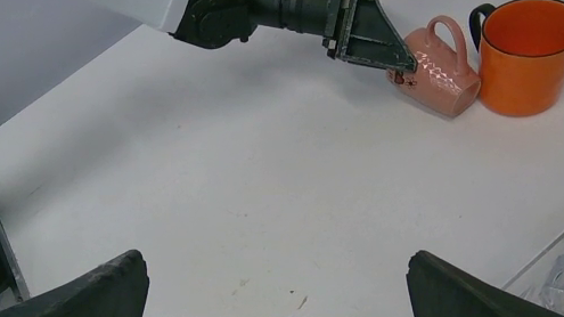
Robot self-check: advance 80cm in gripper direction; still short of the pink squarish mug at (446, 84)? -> nope
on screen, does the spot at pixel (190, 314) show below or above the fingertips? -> below
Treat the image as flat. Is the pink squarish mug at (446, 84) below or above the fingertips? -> above
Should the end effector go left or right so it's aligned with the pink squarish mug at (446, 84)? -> right
